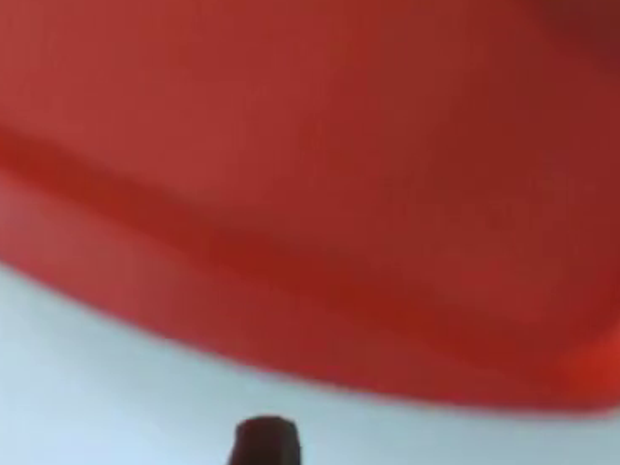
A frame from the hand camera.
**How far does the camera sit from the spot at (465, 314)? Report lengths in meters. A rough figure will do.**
0.26 meters.

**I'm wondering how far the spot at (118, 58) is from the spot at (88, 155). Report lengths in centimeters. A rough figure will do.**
Just about 3 centimeters.

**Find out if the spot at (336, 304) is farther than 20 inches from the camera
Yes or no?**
no

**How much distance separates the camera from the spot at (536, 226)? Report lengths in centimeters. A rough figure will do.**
About 27 centimeters.

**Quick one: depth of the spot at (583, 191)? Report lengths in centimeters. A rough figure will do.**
It's 27 centimeters away.

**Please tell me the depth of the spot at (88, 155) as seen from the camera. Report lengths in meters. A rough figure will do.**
The spot at (88, 155) sits about 0.27 meters away.

